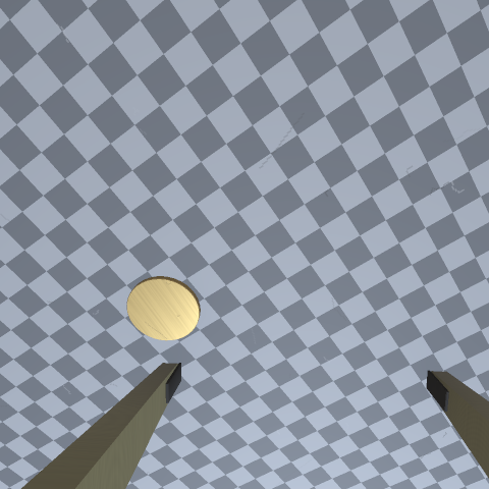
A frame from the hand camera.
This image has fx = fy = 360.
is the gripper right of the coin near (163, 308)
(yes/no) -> yes
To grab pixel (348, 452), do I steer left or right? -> I'm going with right.
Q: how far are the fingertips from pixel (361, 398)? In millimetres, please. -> 26 millimetres from the fingertips.
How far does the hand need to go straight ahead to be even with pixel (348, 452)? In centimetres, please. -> Close to 1.3 centimetres.
